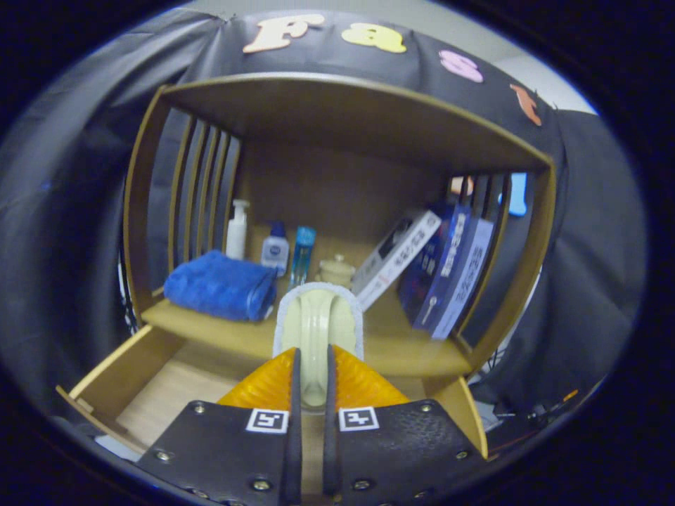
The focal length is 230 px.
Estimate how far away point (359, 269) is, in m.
0.571
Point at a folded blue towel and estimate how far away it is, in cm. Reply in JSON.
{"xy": [221, 286], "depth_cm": 32.7}
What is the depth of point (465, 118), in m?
0.165
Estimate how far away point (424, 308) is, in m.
0.384
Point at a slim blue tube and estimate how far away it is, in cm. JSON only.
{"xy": [303, 254], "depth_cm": 50.0}
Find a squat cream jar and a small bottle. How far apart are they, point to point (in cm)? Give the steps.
Squat cream jar: pixel (337, 270), depth: about 48.3 cm
Small bottle: pixel (275, 251), depth: about 51.3 cm
Offset across the image: about 14.3 cm
Depth offset = 51.3 - 48.3 = 3.0 cm
Straight-line distance = sqrt(offset across the image^2 + depth offset^2) = sqrt(14.3^2 + 3.0^2) = 14.6 cm
